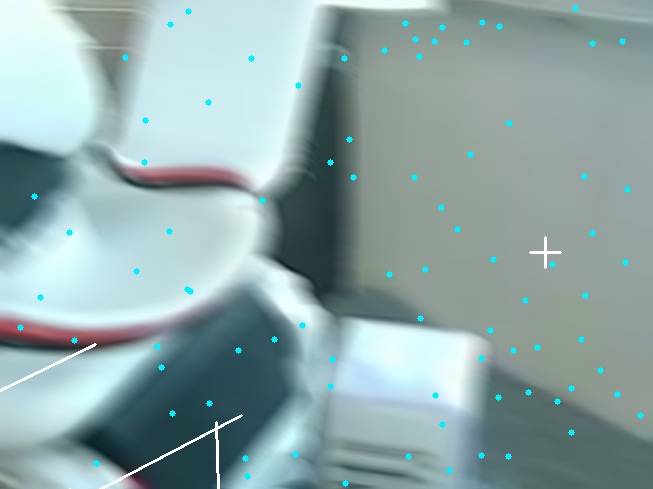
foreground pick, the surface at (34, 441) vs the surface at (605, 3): the surface at (34, 441)
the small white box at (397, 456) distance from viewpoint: 105 mm
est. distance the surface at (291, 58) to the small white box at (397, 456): 64 mm
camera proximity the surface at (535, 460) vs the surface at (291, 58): the surface at (291, 58)
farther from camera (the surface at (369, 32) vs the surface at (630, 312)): the surface at (369, 32)
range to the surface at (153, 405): 115 mm
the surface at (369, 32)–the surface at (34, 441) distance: 611 mm
